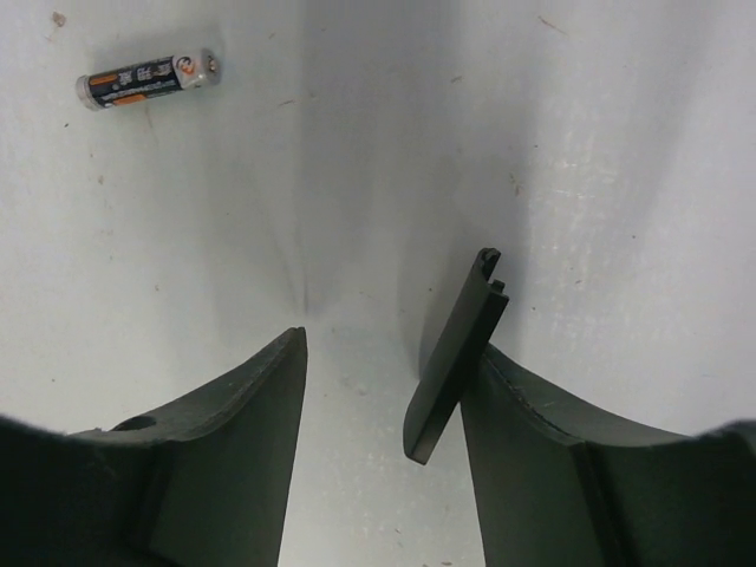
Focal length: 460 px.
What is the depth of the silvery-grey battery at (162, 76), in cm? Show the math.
Actual size ≈ 4.3 cm
Endpoints: (78, 95), (220, 64)
Size in pixels = √((220 - 78)² + (95 - 64)²) = 145 px
Distance from the camera = focal length × actual size / size in pixels = 460 × 4.3 / 145 = 13.6 cm
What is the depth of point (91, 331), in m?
0.18
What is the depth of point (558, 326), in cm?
14.9
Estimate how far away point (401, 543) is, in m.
0.19
